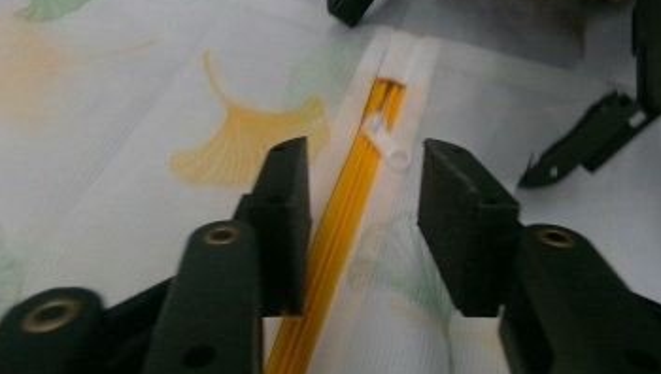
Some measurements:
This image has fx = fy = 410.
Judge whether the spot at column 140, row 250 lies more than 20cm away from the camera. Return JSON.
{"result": false}
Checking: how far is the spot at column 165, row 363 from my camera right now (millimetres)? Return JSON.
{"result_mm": 49}
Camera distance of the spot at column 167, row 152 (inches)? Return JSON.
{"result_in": 5.4}
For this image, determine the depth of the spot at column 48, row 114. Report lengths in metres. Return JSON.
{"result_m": 0.138}
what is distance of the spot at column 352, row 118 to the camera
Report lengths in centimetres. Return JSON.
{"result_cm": 15.4}
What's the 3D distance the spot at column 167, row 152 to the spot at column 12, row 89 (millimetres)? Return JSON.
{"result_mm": 58}
